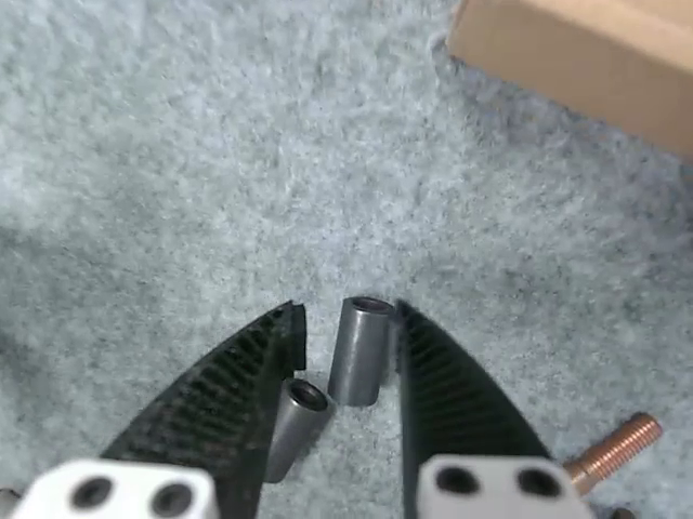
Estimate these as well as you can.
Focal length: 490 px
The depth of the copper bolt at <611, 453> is 16 cm.
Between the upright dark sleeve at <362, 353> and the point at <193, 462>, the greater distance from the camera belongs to the upright dark sleeve at <362, 353>.
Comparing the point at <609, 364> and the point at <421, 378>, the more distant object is the point at <609, 364>.
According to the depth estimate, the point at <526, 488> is 8 cm from the camera.
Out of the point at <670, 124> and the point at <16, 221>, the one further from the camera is the point at <16, 221>.
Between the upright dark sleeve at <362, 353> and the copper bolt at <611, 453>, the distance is 9 cm.
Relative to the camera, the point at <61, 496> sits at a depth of 7 cm.
